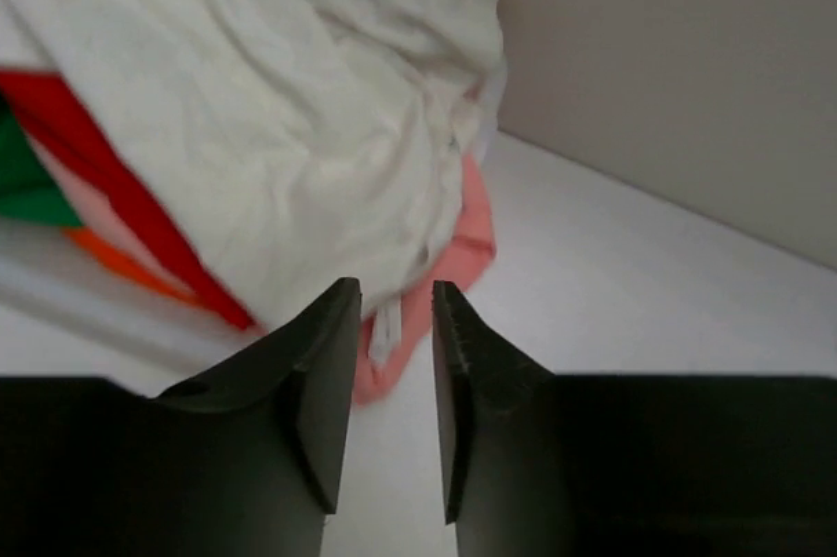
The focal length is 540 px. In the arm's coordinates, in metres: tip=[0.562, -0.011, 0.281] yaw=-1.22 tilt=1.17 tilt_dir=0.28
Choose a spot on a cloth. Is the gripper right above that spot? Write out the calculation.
Cloth: pixel (470, 252)
Where the gripper would land: (350, 350)
Gap right in the picture ~ 0.062 m
Gap up in the picture ~ 0.050 m
Picture right, in the arm's axes = (cos(yaw), sin(yaw)) = (cos(-1.22), sin(-1.22)) = (0.344, -0.939)
Picture up, in the arm's axes = (-sin(yaw), cos(yaw)) = (0.939, 0.344)
Move = gap right * picture right + gap up * picture up = 0.062 * (0.344, -0.939) + 0.050 * (0.939, 0.344) = (0.068, -0.041) m
New position = tip + move = (0.562, -0.011) + (0.068, -0.041) = (0.630, -0.052) m
Length of the move = sqrt(0.068**2 + (-0.041)**2) = 0.079 m
Lined up (within 0.02 m)? 0.079 >= 0.02, so no
